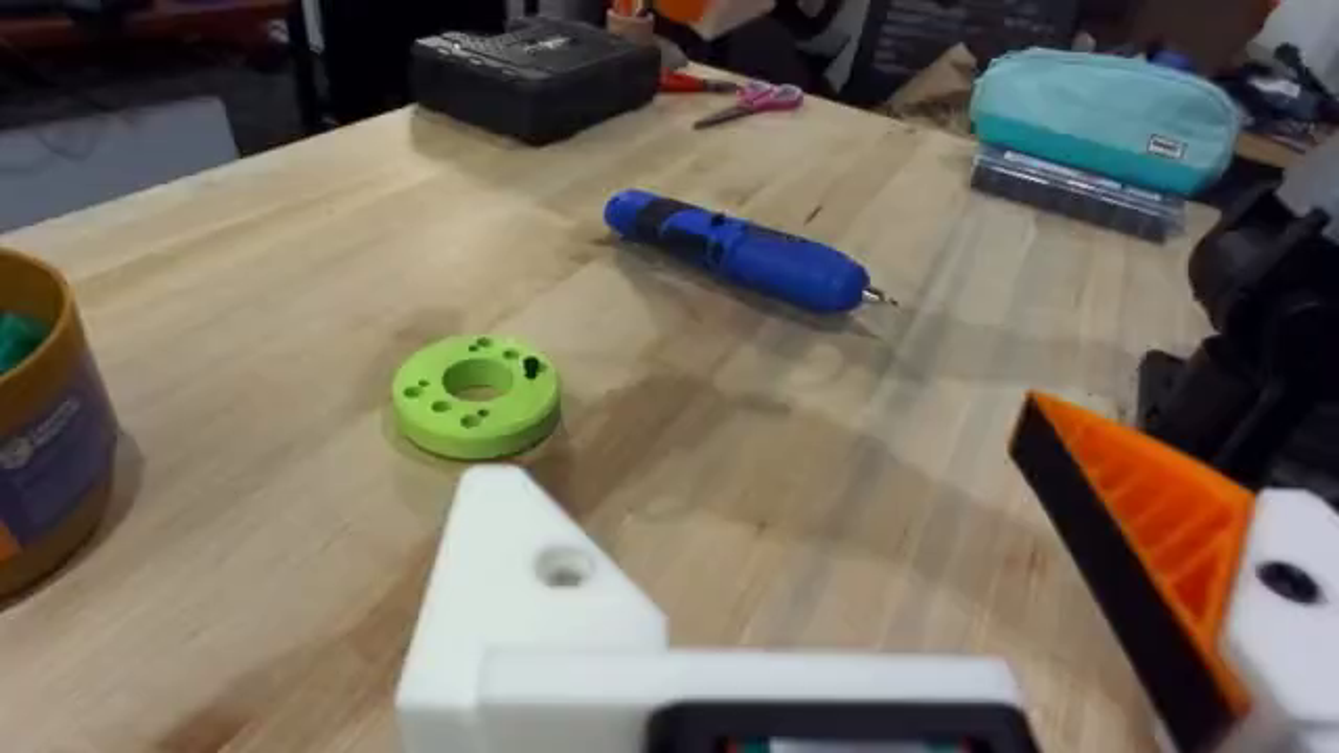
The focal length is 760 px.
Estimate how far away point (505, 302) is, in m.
0.51
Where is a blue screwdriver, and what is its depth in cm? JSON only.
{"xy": [733, 241], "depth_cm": 54.0}
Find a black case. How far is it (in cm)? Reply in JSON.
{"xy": [534, 74], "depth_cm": 70.4}
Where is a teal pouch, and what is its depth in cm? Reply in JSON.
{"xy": [1088, 113], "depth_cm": 73.7}
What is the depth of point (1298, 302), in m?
0.34
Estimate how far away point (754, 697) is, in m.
0.10
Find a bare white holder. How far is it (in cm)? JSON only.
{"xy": [540, 609], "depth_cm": 12.2}
